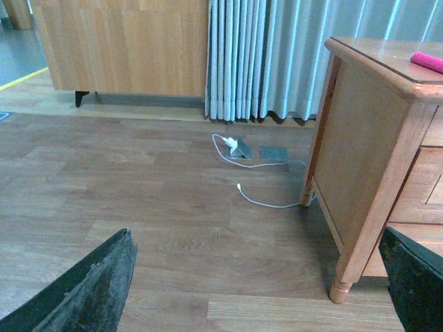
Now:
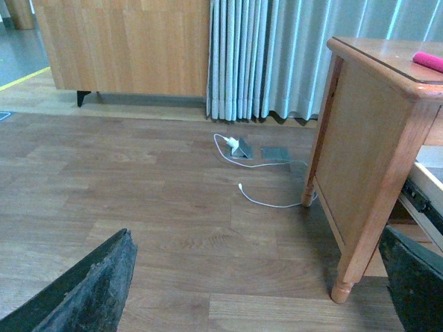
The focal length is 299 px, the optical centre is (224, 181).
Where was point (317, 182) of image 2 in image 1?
[315, 182]
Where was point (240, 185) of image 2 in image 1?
[239, 185]
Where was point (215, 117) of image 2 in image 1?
[213, 117]
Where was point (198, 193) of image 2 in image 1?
[196, 193]
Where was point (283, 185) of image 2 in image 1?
[281, 185]
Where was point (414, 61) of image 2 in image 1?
[411, 61]
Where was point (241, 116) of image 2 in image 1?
[239, 116]
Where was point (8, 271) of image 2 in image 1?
[6, 272]
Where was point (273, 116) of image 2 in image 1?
[272, 116]
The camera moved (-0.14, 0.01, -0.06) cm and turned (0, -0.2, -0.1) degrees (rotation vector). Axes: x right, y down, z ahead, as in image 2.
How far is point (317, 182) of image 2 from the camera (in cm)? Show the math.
In image 1: (315, 182)
Lens distortion: small
Without the rotation = (315, 182) rotated by (0, 0.2, 0.1) degrees = (316, 182)
Parallax in x = 316 − 317 = -1 px, too small to triangulate
Depth ≈ 91.2 cm
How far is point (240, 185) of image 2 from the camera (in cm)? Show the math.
In image 1: (239, 185)
Lens distortion: small
Without the rotation = (239, 185) rotated by (0, 0.2, 0.1) degrees = (240, 185)
Parallax in x = 240 − 240 = 0 px, too small to triangulate
Depth ≈ 110.6 cm
